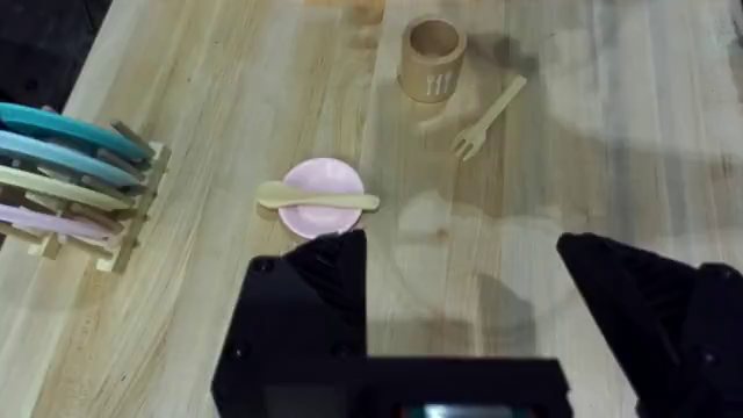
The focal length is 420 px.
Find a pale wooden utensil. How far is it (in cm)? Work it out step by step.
Position in the image: (318, 200)
Edge pixels: (255, 195), (377, 196)
Size in pixels = sqrt((377 - 255)**2 + (196 - 195)**2) = 122 px
Real size ~ 10.9 cm
Distance from the camera = focal length * real size / size in pixels = 420 * 10.9 / 122 = 37.5 cm
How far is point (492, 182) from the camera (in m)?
0.393
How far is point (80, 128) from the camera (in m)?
0.311
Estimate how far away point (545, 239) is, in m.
0.372
